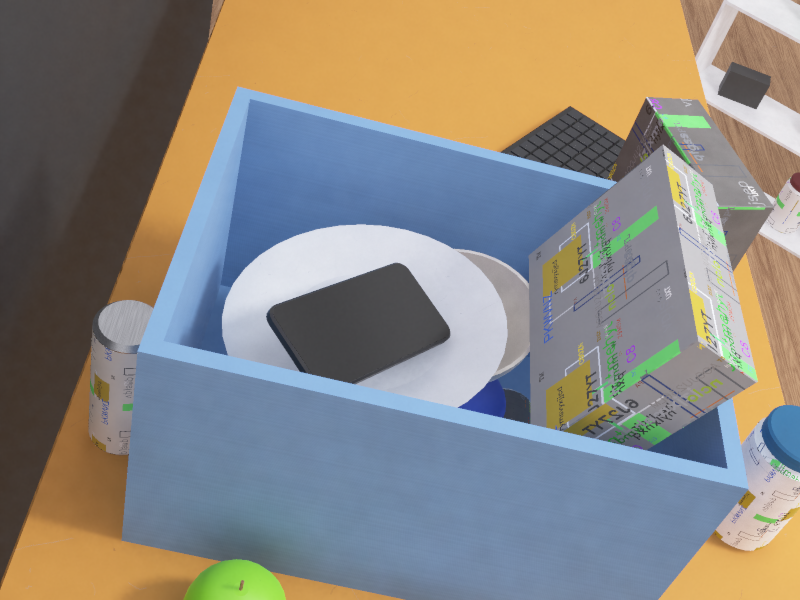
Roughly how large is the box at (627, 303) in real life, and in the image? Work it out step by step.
Real span ≈ 16.0 cm
Opposite edges: (530, 326), (733, 279)
Span in pixels = √((733 − 530)² + (326 − 279)²) = 208 px
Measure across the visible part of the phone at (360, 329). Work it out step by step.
Real span ≈ 7.5 cm
Opposite edges: (338, 282), (380, 372)
Span in pixels = √((380 − 338)² + (372 − 282)²) = 99 px
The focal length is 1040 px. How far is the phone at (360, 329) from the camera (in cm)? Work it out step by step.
Depth = focal length × real span / span in pixels = 1040 × 7.5 / 99 = 78.8 cm
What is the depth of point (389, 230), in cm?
87.6
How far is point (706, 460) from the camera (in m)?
0.72
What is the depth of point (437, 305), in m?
0.83
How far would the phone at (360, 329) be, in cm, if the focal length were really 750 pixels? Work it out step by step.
Depth = focal length × real span / span in pixels = 750 × 7.5 / 99 = 56.8 cm
